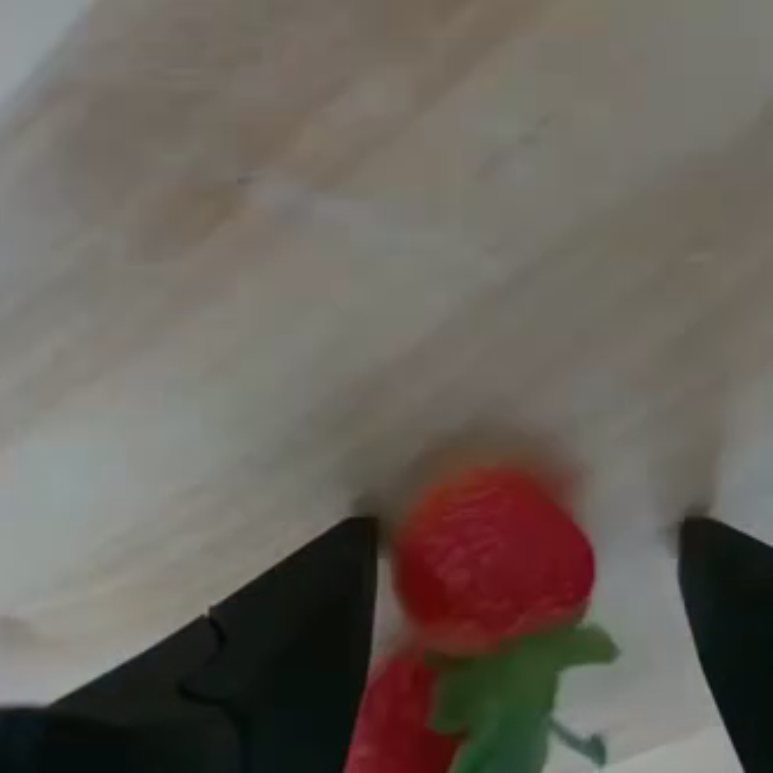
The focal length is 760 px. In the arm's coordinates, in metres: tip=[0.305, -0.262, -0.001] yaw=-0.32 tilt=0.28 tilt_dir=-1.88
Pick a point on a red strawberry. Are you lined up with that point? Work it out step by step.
Red strawberry: at (494, 559)
Where the gripper would land: (537, 558)
Offset right in the picture ≈ -0.007 m
Offset up in the picture ≈ 0.010 m
Picture right, in the arm's axes = (cos(yaw), sin(yaw)) = (cos(-0.32), sin(-0.32)) = (0.949, -0.315)
Picture up, in the arm's axes = (-sin(yaw), cos(yaw)) = (0.315, 0.949)
Move = offset right · picture right + offset up · picture up = -0.007 · (0.949, -0.315) + 0.010 · (0.315, 0.949) = (-0.003, 0.012) m
Goal = tip + move = (0.305, -0.262) + (-0.003, 0.012) = (0.302, -0.250) m
Distance to move = √((-0.003)² + 0.012²) = 0.012 m
Lined up (within 0.02 m)? 0.012 < 0.02, so yes
